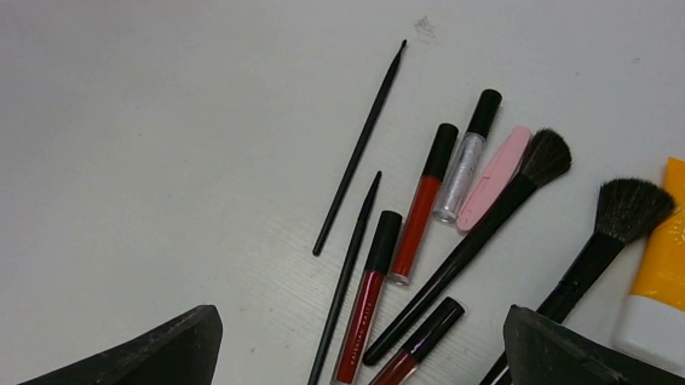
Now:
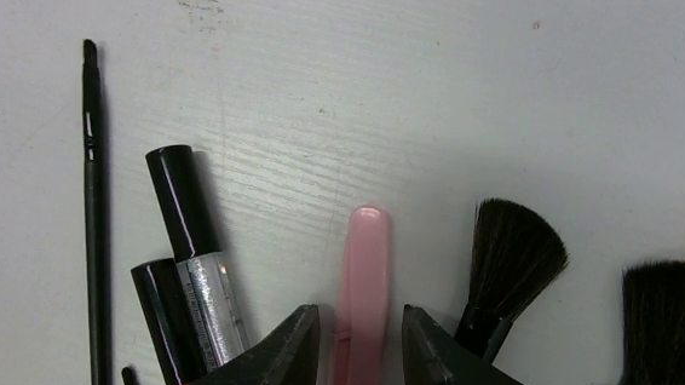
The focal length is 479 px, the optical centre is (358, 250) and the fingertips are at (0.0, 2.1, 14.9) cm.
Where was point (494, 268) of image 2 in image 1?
[537, 157]
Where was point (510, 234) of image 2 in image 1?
[548, 142]
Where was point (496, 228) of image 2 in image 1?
[542, 141]
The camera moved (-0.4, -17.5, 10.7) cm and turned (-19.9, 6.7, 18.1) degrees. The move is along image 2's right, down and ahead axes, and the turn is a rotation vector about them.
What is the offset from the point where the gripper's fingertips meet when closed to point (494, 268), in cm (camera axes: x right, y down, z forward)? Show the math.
Match in image 1: (537, 157)
Lens distortion: small
Corrected for the turn = (537, 157) rotated by (19.9, -6.7, -18.1) degrees = (429, -79)
Parallax in y = -79 - 268 = -347 px
Pixels from centre = -79 - 250 = -329 px
Depth = (focal length * move down - pixels from centre * move ahead) / parallax = (479 * (-17.5) - (-329) * 10.7) / (-347) = (-8382.5 - (-3520.3)) / (-347) = -4862.2 / (-347) = 14.0 cm
Right of the camera = (x - centre x) * depth / focal length = (494 - 358) * 14.0 / 479 = 4.0 cm
Down from the camera = (y - centre y) * depth / focal length = (268 - 250) * 14.0 / 479 = 0.5 cm
From the fingertips = (right, down, depth) - fingertips = (4.0, 0.5, 14.0) - (0.0, 2.1, 14.9) = (4.0, -1.6, -0.9) cm
Would closing now pinch that exact spot? maybe
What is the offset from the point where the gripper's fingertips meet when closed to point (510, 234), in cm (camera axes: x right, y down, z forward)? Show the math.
Match in image 1: (548, 142)
Lens distortion: small
Corrected for the turn = (548, 142) rotated by (19.9, -6.7, -18.1) degrees = (437, -102)
Parallax in y = -102 - 234 = -336 px
Pixels from centre = -102 - 250 = -352 px
Depth = (focal length * move down - pixels from centre * move ahead) / parallax = (479 * (-17.5) - (-352) * 10.7) / (-336) = (-8382.5 - (-3766.4)) / (-336) = -4616.1 / (-336) = 13.7 cm
Right of the camera = (x - centre x) * depth / focal length = (510 - 358) * 13.7 / 479 = 4.3 cm
Down from the camera = (y - centre y) * depth / focal length = (234 - 250) * 13.7 / 479 = -0.5 cm
From the fingertips = (right, down, depth) - fingertips = (4.3, -0.5, 13.7) - (0.0, 2.1, 14.9) = (4.3, -2.6, -1.2) cm
Would closing now pinch that exact spot? no
